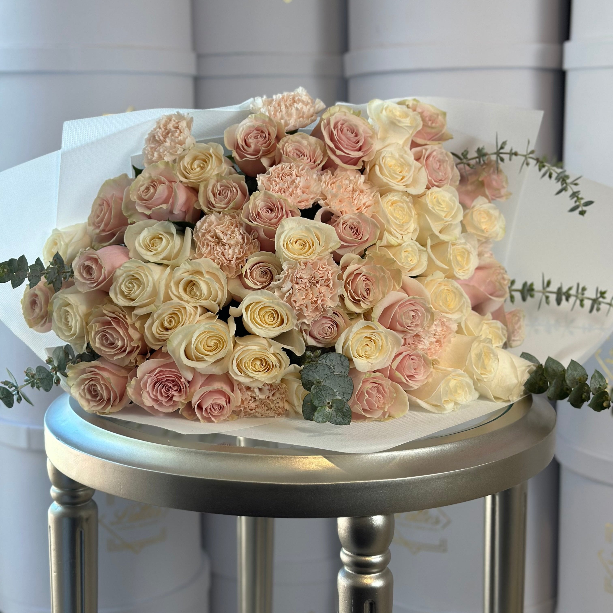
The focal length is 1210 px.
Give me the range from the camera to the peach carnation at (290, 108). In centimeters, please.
103.9

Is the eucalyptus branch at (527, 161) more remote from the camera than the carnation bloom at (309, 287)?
Yes

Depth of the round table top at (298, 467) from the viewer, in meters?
0.915

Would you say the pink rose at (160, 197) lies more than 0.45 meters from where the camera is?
Yes

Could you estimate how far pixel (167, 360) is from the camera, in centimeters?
96.7

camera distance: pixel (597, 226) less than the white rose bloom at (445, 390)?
No

